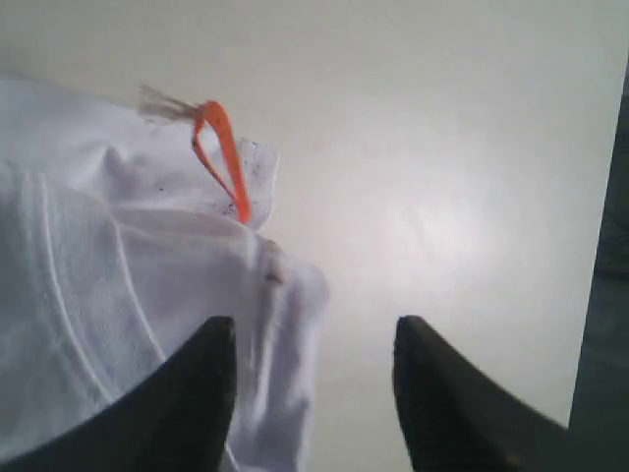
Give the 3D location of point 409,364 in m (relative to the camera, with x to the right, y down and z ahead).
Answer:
(0.021, 0.032, 0.106)

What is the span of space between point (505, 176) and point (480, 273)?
0.273 feet

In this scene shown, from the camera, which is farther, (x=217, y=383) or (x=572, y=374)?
(x=572, y=374)

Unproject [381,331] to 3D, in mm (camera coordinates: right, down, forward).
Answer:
(47, 78, 329)

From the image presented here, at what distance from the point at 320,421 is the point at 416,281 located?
115 millimetres

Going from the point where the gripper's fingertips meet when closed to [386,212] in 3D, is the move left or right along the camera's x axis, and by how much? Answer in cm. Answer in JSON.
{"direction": "right", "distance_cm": 4.7}

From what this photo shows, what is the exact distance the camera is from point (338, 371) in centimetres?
30.7

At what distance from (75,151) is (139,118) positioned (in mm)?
30

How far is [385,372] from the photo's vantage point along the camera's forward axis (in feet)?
1.10

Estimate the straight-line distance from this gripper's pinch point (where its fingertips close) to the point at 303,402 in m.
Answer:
0.19

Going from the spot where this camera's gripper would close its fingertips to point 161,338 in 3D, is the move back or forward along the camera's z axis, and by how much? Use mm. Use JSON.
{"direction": "forward", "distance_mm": 108}

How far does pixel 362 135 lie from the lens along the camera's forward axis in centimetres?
30.0

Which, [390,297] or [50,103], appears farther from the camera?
[390,297]

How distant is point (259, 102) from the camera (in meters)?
0.25

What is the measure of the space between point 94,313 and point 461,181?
268 millimetres

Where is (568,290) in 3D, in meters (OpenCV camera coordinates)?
(0.260, 0.075, 0.497)

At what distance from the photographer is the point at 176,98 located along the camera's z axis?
224 mm

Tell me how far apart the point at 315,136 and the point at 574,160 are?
12.54 inches

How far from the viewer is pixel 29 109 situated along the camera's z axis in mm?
187

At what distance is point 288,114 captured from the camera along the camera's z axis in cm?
26.4

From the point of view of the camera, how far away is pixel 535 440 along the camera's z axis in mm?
68

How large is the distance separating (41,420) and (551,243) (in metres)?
0.43

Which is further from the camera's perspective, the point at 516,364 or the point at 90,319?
the point at 516,364

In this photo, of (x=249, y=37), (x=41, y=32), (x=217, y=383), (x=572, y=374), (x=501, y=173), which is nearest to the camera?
(x=217, y=383)

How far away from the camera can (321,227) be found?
286 mm

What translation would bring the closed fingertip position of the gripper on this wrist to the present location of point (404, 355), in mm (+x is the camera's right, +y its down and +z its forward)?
(19, -2, -10)

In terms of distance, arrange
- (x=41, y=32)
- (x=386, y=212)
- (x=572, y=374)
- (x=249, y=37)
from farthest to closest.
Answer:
1. (x=572, y=374)
2. (x=386, y=212)
3. (x=249, y=37)
4. (x=41, y=32)
